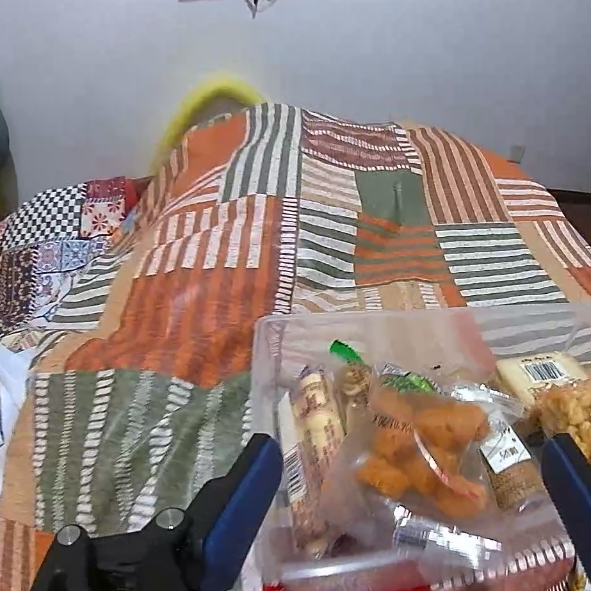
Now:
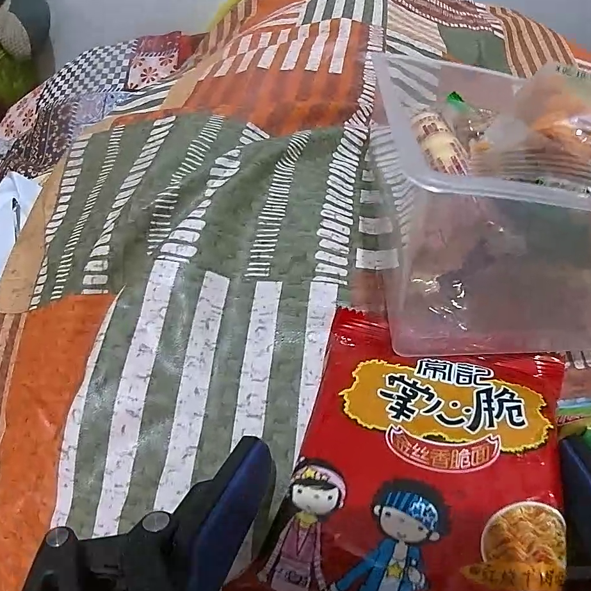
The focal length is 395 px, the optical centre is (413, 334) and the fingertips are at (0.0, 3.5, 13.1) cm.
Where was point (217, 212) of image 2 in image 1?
[162, 489]
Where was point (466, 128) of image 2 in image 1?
[344, 389]
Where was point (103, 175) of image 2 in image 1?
[67, 422]
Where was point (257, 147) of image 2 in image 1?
[182, 416]
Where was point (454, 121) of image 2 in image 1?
[335, 377]
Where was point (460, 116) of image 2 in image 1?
[342, 366]
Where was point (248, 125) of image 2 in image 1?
[173, 380]
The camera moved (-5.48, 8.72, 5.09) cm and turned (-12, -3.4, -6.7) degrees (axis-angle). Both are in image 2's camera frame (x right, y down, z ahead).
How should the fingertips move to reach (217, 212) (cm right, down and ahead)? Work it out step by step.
In image 1: (162, 489)
Lens distortion: too large to triangulate
Depth by eye ≈ 15.8 cm
Right of the camera ≈ -8.9 cm
Down from the camera ≈ -5.5 cm
From the fingertips = (right, down, depth) − fingertips = (-8.9, -5.5, 15.8) − (0.0, 3.5, 13.1) = (-8.9, -9.0, 2.7) cm
Between the fingers? no
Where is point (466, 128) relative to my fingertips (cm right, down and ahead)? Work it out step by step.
In image 1: (344, 389)
Lens distortion: too large to triangulate
Depth by eye ≈ 18.2 cm
Right of the camera ≈ 2.7 cm
Down from the camera ≈ -10.6 cm
From the fingertips = (right, down, depth) − fingertips = (2.7, -10.6, 18.2) − (0.0, 3.5, 13.1) = (2.7, -14.1, 5.1) cm
Between the fingers? no
